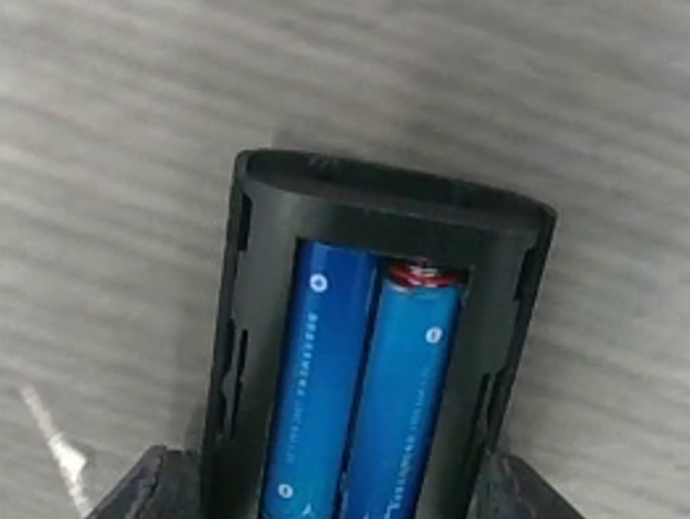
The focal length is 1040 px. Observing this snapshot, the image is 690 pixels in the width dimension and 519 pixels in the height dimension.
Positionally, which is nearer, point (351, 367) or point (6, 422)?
point (351, 367)

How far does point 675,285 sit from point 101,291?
0.258 feet

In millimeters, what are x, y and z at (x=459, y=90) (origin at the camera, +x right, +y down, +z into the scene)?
(14, -21, 131)

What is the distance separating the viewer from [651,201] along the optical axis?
0.13 metres

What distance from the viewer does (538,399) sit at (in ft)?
0.47

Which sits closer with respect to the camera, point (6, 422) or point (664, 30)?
point (664, 30)

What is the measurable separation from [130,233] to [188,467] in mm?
33

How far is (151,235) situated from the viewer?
0.14m

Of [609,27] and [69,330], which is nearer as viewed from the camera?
[609,27]

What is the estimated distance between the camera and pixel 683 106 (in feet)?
0.42

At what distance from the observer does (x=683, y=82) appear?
127 mm

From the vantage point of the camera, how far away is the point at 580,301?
13.8 cm

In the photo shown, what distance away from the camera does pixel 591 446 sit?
0.477 ft

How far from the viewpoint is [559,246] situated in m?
0.14

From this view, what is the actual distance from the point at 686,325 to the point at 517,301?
2.7 cm

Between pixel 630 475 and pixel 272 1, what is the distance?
8.2cm

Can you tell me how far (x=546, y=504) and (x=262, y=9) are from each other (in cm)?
6.9

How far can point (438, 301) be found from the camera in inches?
4.85

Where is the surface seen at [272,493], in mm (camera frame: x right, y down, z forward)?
(-10, 31, 135)

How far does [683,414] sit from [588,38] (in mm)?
53

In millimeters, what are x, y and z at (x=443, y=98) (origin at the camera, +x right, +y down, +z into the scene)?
(12, -20, 131)
